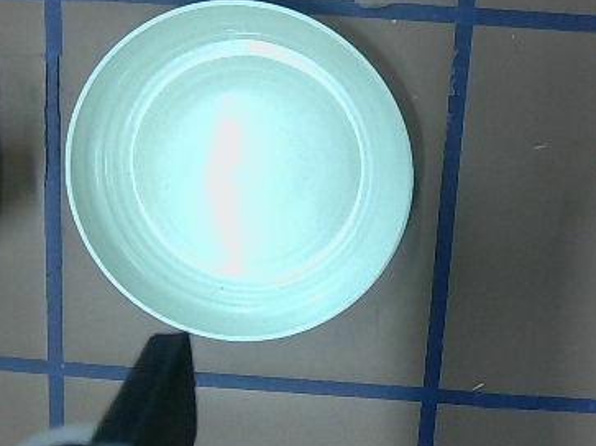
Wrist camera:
**Question:** From this photo, how wide is the plate at column 240, row 159?
**Answer:** ~199 millimetres

**Question:** Where along the depth axis is the plate at column 240, row 159, counting from the camera?
**Answer:** ~454 millimetres

